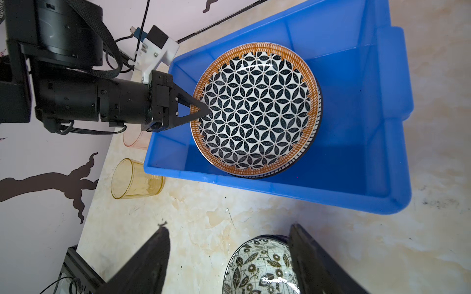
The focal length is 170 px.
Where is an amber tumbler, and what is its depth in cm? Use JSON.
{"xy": [133, 184], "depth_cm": 34.6}
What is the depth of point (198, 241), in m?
0.318
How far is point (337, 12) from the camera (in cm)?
22.0
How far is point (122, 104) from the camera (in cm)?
22.0
